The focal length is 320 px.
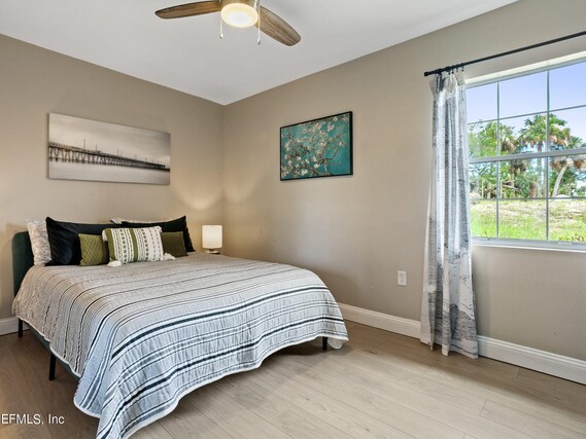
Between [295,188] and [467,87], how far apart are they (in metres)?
1.82

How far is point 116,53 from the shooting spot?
2947mm

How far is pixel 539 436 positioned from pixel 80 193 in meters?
3.85

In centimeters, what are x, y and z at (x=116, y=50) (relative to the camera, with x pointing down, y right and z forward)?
(-155, -162, 289)

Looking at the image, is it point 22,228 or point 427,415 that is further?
point 22,228

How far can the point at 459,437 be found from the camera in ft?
5.12

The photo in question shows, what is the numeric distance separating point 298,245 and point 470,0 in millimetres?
2524

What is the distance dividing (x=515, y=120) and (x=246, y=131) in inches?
111

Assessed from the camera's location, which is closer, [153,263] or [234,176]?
[153,263]

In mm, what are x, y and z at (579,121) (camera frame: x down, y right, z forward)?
(-639, 1865, 2177)

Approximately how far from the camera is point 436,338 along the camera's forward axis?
8.36 ft

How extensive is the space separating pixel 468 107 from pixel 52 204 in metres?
3.74

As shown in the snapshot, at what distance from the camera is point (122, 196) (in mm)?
3400

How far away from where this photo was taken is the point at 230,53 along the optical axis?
300 cm

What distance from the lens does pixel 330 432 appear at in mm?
1559

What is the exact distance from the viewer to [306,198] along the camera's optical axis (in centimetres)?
350

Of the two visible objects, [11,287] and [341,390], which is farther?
[11,287]

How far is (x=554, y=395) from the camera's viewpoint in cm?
194

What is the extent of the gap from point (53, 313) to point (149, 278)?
587mm

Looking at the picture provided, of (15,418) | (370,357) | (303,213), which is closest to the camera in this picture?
(15,418)

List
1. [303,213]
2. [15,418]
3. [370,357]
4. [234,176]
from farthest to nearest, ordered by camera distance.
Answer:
1. [234,176]
2. [303,213]
3. [370,357]
4. [15,418]

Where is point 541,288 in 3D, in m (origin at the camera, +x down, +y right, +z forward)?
(0.46, 1.66, 2.23)

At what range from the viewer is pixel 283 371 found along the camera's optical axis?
2.13 meters
